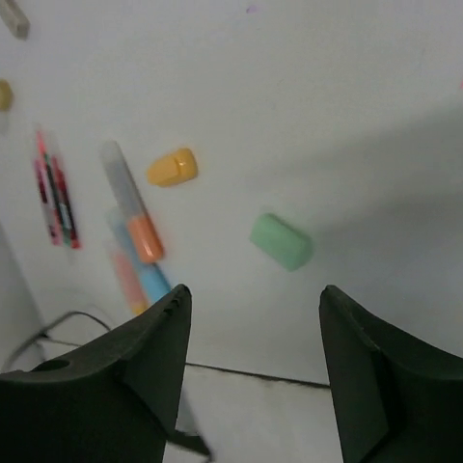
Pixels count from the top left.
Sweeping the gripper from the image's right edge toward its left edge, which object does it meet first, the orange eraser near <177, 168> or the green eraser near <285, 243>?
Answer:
The green eraser
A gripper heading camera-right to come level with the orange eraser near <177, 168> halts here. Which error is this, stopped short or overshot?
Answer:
Overshot
